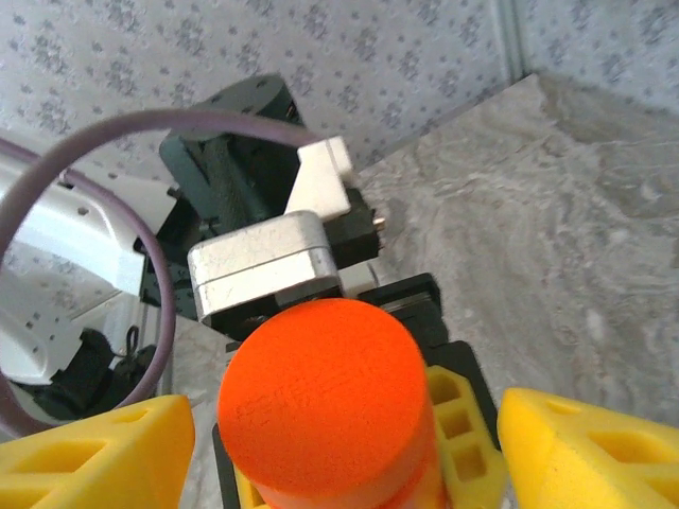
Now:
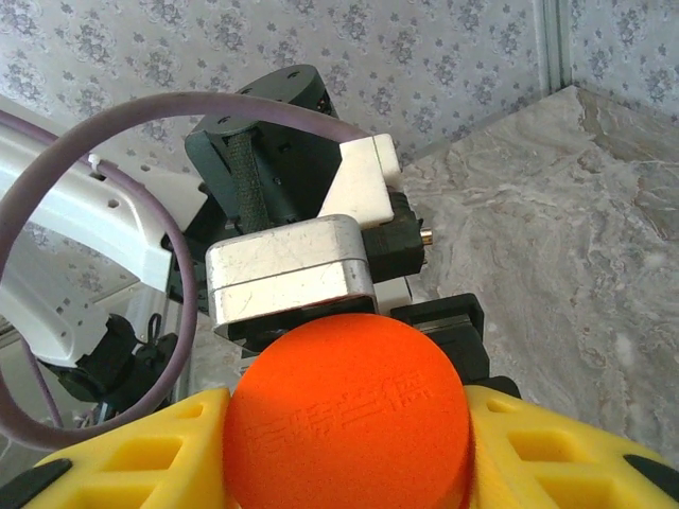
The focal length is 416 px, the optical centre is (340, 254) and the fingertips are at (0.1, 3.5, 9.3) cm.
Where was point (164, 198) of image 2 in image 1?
[135, 204]
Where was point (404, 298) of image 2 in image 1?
[370, 283]
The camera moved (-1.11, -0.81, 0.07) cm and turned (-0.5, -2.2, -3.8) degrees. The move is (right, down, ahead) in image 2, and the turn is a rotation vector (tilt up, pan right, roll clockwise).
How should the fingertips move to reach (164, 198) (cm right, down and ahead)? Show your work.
Match in image 1: (135, 204)
Lens distortion: too large to triangulate
Depth ≈ 24.0 cm
Right of the camera = (x - centre x) × depth / focal length = (164 - 340) × 24.0 / 416 = -10.2 cm
Down from the camera = (y - centre y) × depth / focal length = (198 - 254) × 24.0 / 416 = -3.2 cm
Offset = (right, down, depth) - fingertips = (-10.2, -3.2, 24.0) - (0.1, 3.5, 9.3) = (-10.3, -6.7, 14.7) cm
Would the fingertips close on that exact spot? no
